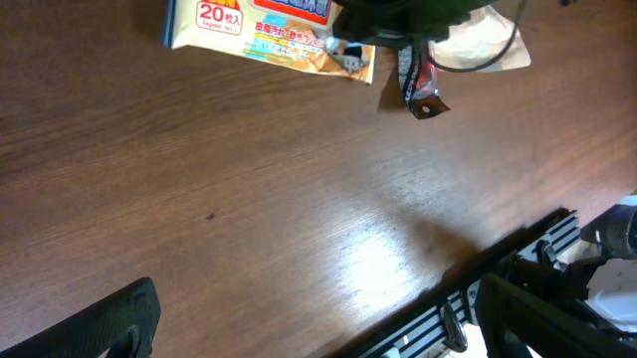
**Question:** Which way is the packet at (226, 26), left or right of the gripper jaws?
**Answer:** Hmm, left.

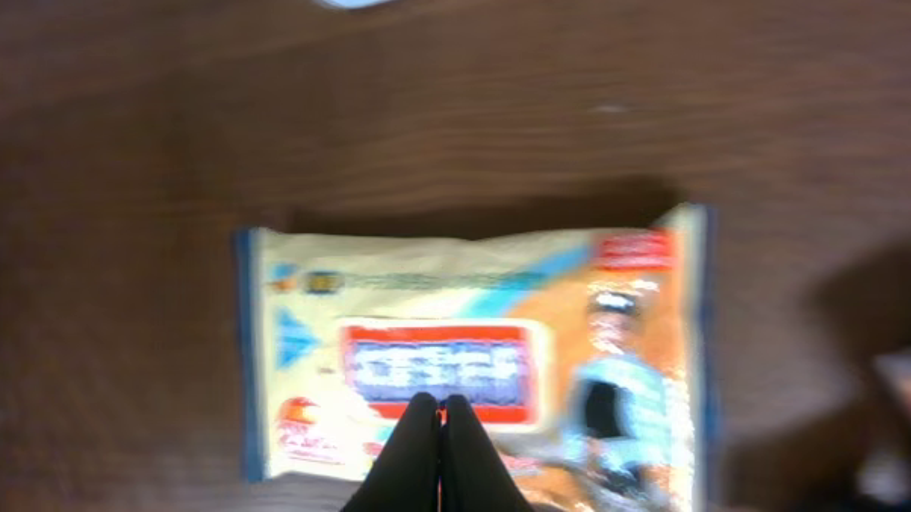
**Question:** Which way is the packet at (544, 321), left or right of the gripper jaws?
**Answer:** Hmm, right.

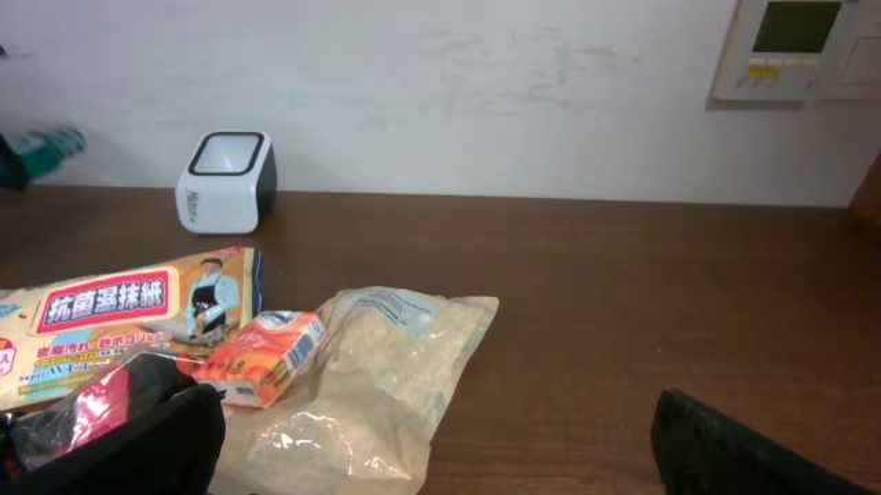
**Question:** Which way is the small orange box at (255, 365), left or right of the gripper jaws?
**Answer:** Hmm, left.

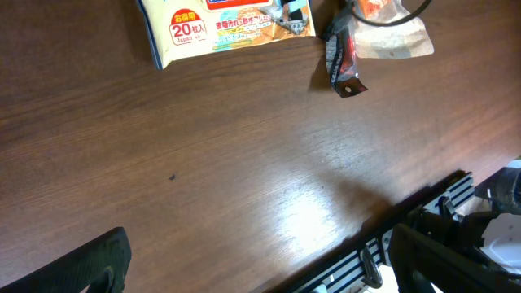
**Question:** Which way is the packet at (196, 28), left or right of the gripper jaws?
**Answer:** Hmm, left.

